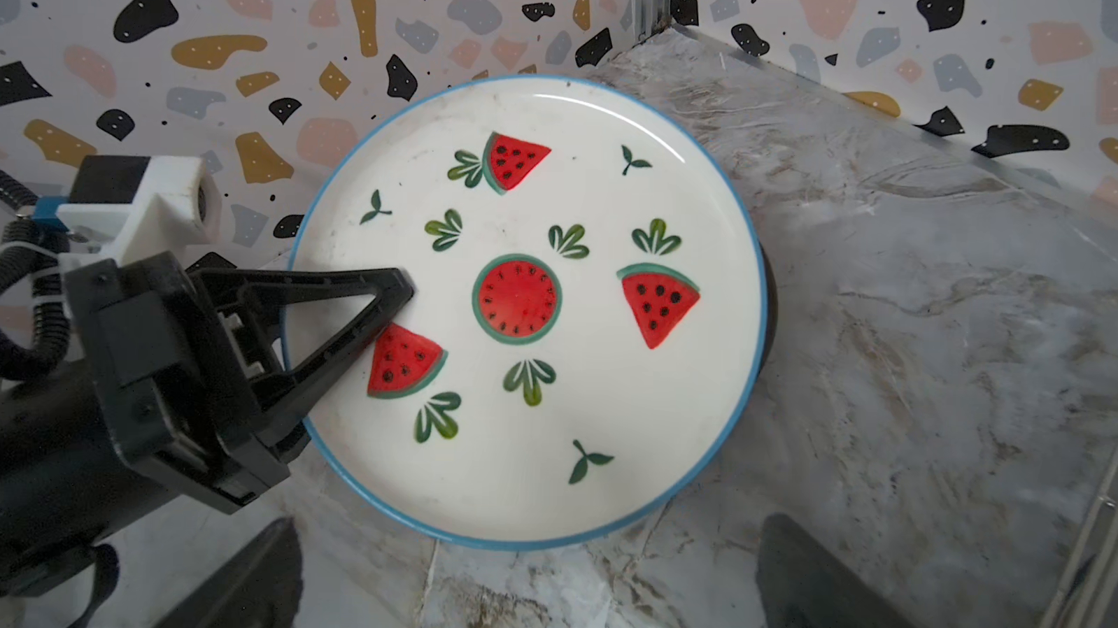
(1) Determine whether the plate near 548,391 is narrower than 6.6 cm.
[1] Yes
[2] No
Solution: 2
